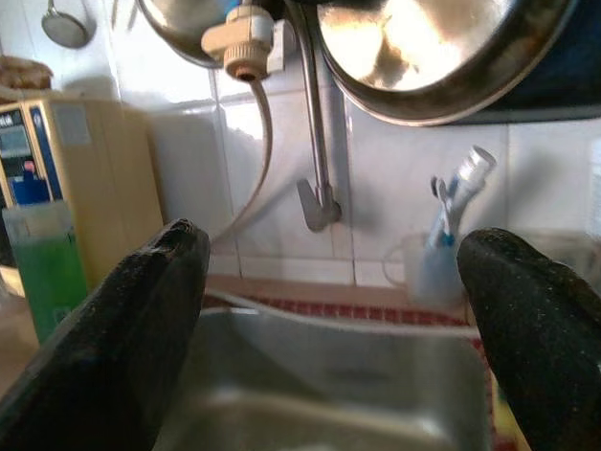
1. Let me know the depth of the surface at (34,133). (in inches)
Roughly 17.8 inches
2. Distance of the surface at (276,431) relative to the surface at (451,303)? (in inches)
Roughly 10.6 inches
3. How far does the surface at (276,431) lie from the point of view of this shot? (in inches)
Roughly 19.1 inches
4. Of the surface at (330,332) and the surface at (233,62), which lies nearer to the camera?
The surface at (233,62)
